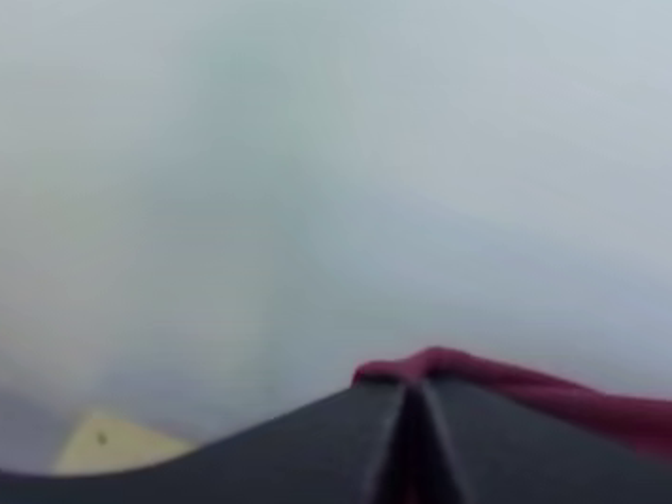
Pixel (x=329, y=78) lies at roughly 39.2 cm from the camera.
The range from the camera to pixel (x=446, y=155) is 40.8 cm.
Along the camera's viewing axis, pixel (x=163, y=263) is 50.6 cm out.
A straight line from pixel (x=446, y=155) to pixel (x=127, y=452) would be 35.5 cm long.
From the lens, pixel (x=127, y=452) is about 51.4 cm away.
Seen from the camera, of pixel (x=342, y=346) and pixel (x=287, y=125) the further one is pixel (x=342, y=346).
